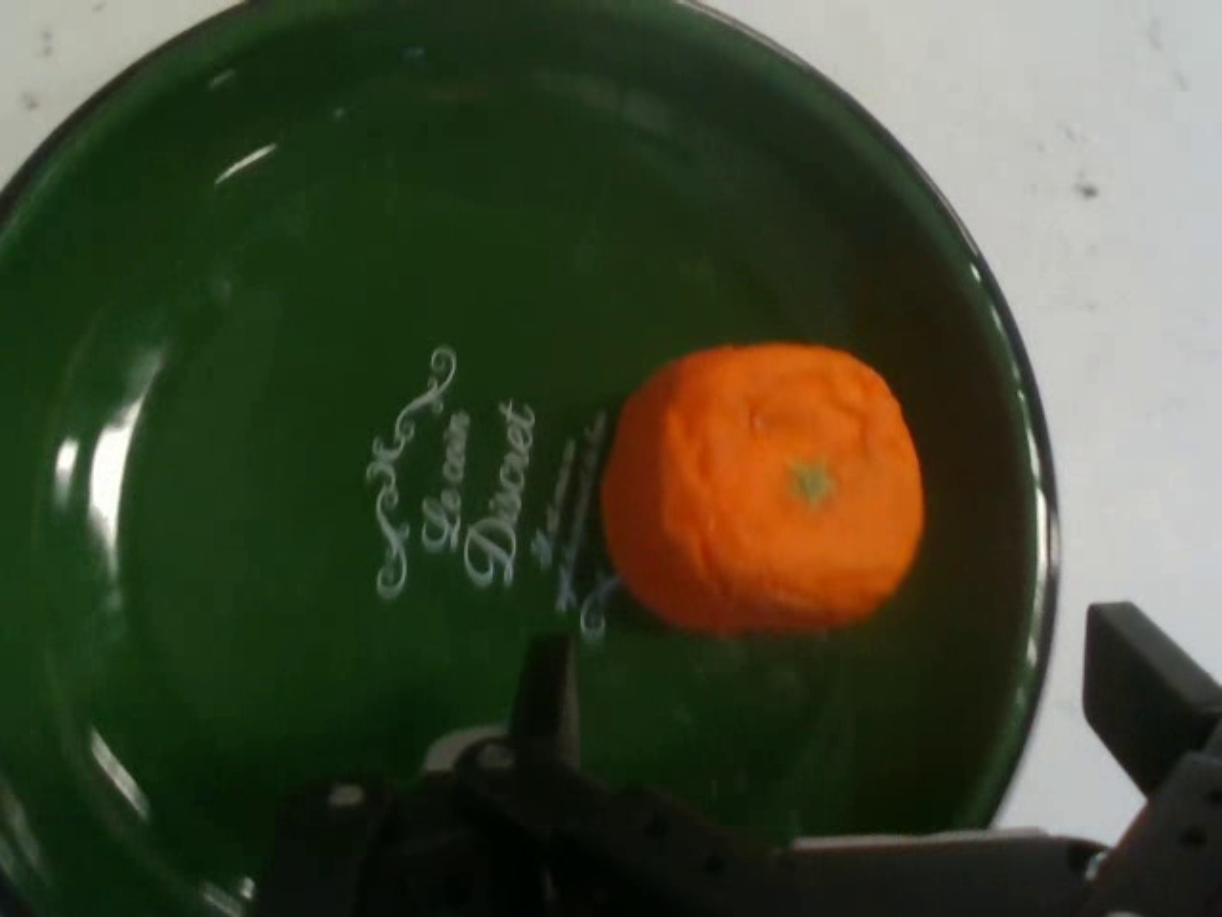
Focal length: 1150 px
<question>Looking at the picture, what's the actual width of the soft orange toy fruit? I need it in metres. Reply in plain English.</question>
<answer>The soft orange toy fruit has a width of 0.064m.</answer>
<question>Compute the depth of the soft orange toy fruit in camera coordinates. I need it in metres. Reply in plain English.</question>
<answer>The estimated depth of the soft orange toy fruit from the camera is 0.212m.</answer>
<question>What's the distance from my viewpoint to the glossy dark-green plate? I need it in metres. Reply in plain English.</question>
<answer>Judging by eye, the glossy dark-green plate is 0.242m from the camera.</answer>
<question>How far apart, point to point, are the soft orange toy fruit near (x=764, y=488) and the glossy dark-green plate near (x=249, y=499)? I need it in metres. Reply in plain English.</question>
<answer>The segment joining the soft orange toy fruit and the glossy dark-green plate has a length of 0.108m.</answer>
